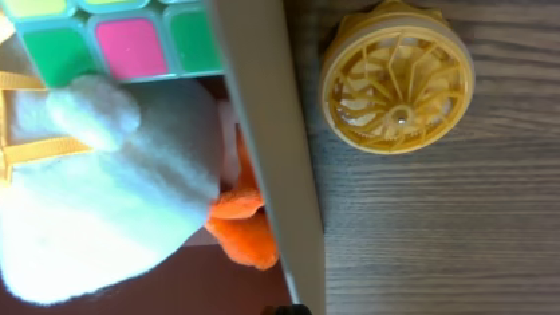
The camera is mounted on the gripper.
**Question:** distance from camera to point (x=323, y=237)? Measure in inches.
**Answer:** 8.7

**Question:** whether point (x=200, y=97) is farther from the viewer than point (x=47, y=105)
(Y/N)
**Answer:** Y

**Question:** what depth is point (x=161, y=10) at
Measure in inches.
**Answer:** 3.8

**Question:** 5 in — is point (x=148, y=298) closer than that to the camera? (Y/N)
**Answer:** N

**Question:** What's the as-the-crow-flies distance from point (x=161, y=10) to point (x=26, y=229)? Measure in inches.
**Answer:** 3.1

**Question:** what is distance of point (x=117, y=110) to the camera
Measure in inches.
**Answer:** 4.3

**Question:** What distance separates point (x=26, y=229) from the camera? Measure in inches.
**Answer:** 5.0

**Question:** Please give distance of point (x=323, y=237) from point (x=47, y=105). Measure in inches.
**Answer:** 5.8

